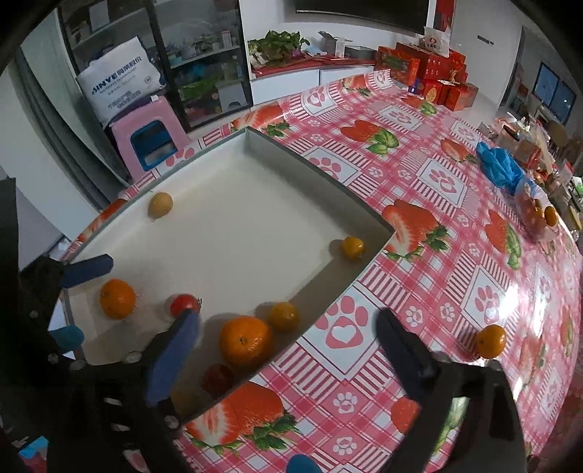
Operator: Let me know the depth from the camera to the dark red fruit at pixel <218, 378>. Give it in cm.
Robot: From the viewpoint of this photo, the dark red fruit at pixel <218, 378> is 13.6 cm away.
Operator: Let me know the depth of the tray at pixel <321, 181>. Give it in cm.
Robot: From the viewpoint of this photo, the tray at pixel <321, 181> is 21.1 cm away.
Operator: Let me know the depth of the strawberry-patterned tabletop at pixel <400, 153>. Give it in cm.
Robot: From the viewpoint of this photo, the strawberry-patterned tabletop at pixel <400, 153> is 27.4 cm away.
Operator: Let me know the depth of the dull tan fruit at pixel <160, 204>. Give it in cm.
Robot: From the viewpoint of this photo, the dull tan fruit at pixel <160, 204> is 21.1 cm away.
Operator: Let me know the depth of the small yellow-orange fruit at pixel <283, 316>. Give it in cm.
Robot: From the viewpoint of this photo, the small yellow-orange fruit at pixel <283, 316> is 15.6 cm away.
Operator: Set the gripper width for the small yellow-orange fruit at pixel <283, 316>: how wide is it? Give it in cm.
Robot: For the small yellow-orange fruit at pixel <283, 316>, the width is 2.4 cm.
